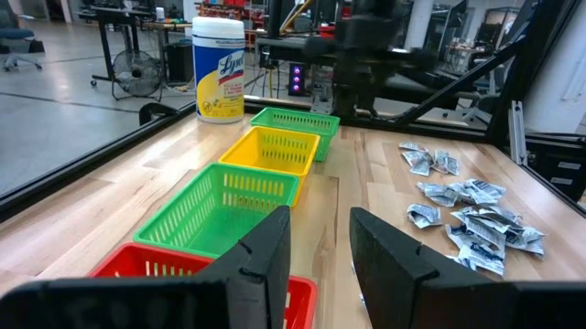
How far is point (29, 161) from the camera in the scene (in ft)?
5.776

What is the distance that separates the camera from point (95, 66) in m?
3.866

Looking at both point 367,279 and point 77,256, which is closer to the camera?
point 367,279

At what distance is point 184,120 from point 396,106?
23.13 inches

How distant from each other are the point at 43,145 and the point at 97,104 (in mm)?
906

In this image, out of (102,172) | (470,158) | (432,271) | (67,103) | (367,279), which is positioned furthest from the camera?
(67,103)

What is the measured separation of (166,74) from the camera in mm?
3372

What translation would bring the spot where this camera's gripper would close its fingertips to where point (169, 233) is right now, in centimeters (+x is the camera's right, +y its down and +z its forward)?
(-13.1, 4.5, 17.5)

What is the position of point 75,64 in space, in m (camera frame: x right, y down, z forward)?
(-2.896, -1.356, 3.859)

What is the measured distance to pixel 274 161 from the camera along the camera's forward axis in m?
0.506

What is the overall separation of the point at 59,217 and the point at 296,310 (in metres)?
0.304

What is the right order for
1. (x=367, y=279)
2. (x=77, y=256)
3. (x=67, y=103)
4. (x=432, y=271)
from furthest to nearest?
(x=67, y=103)
(x=77, y=256)
(x=367, y=279)
(x=432, y=271)

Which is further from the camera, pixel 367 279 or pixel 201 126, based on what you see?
pixel 201 126

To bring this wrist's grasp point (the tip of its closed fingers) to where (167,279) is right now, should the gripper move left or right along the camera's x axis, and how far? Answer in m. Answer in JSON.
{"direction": "left", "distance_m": 0.026}

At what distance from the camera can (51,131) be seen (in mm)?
2152

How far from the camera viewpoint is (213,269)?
0.203ft

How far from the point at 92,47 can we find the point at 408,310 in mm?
5163

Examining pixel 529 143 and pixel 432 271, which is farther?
pixel 529 143

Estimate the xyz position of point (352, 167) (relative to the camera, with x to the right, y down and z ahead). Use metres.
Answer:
(0.100, 0.001, 0.527)

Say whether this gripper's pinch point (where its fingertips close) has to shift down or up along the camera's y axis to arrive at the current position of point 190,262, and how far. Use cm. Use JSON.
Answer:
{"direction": "down", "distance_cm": 5.3}

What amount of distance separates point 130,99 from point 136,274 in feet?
10.480

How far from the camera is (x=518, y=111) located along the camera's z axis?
2.150ft

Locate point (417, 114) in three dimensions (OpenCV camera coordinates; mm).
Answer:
(307, -133, 748)

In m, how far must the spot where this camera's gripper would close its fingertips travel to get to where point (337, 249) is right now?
0.243

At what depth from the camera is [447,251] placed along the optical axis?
34.5 cm

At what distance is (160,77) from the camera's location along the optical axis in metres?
3.100

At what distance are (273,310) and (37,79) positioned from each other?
172.41 inches
